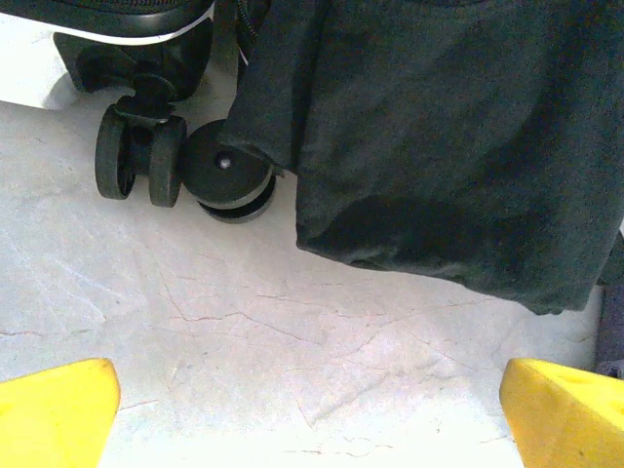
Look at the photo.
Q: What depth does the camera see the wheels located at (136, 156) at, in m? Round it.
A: Estimated at 0.22 m.
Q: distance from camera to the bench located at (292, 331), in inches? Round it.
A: About 10 in.
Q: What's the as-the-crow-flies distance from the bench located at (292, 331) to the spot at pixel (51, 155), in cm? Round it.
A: 20 cm or so.
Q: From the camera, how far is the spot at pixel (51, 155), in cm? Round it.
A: I'd estimate 25 cm.
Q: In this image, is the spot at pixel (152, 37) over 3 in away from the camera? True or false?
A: true
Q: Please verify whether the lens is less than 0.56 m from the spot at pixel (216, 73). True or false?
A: true
